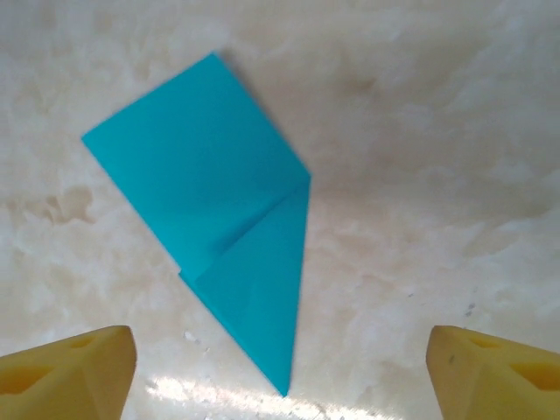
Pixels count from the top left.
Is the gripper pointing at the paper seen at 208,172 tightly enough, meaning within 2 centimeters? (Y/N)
N.
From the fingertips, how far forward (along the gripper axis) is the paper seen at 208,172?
Still 128 millimeters.
